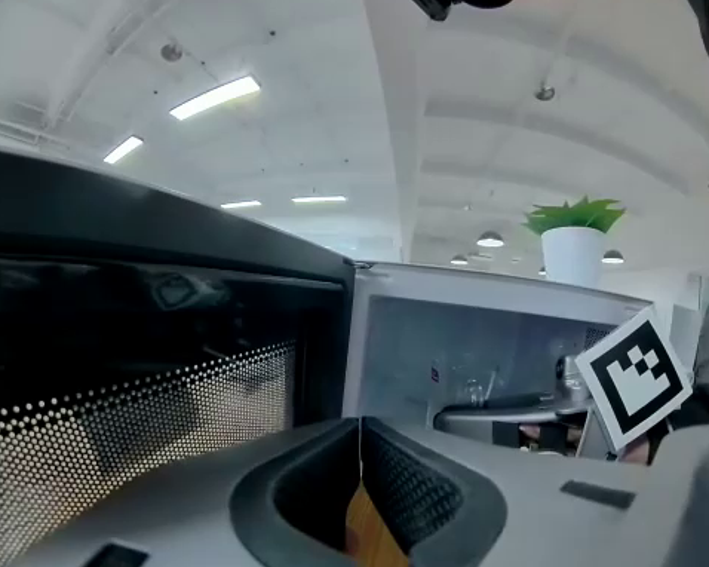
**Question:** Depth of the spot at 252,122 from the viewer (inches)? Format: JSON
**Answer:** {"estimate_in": 138.3}

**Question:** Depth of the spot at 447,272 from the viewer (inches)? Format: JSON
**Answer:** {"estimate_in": 7.8}

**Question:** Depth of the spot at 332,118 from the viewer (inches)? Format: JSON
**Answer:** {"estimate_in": 136.9}

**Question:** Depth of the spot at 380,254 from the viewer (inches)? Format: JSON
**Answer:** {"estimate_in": 247.1}

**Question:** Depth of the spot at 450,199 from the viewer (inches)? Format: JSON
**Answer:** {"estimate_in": 221.9}

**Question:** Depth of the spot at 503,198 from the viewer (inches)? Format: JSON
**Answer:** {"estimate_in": 194.7}

